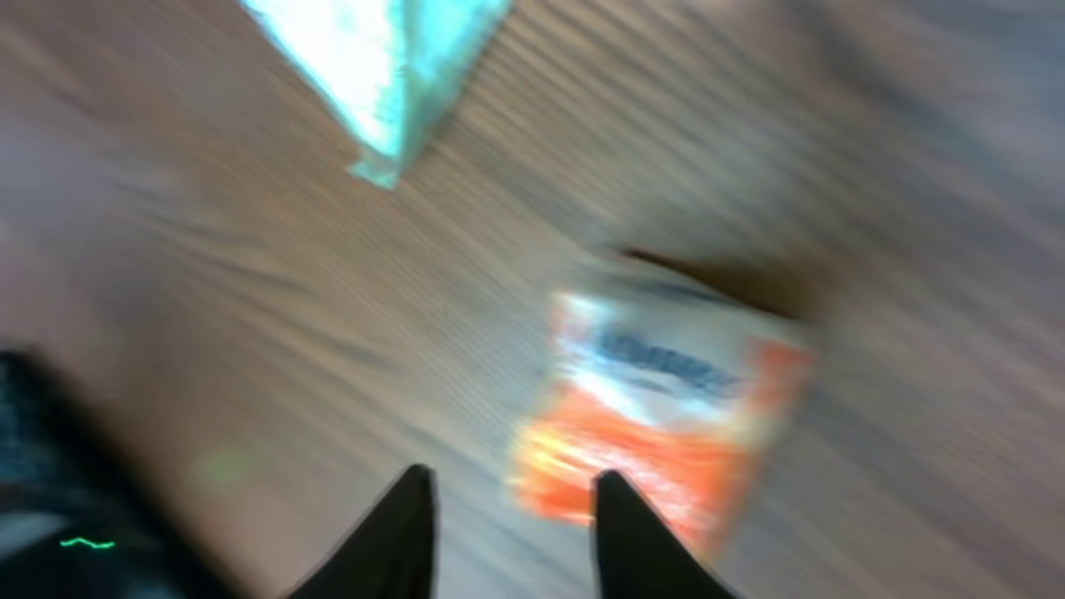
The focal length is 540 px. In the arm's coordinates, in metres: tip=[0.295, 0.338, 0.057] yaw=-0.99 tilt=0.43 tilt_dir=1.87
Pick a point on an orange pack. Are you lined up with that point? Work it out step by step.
Orange pack: at (678, 365)
Where the gripper would land: (590, 402)
Offset right in the picture ≈ 0.019 m
Offset up in the picture ≈ 0.013 m
Picture right, in the arm's axes = (cos(yaw), sin(yaw)) = (cos(-0.99), sin(-0.99)) = (0.549, -0.836)
Picture up, in the arm's axes = (-sin(yaw), cos(yaw)) = (0.836, 0.549)
Move = offset right × picture right + offset up × picture up = 0.019 × (0.549, -0.836) + 0.013 × (0.836, 0.549) = (0.021, -0.009) m
Target = tip + move = (0.295, 0.338) + (0.021, -0.009) = (0.316, 0.329) m
Distance to move = √(0.021² + (-0.009)²) = 0.023 m
Lined up (within 0.02 m)? 0.023 ≥ 0.02, so no
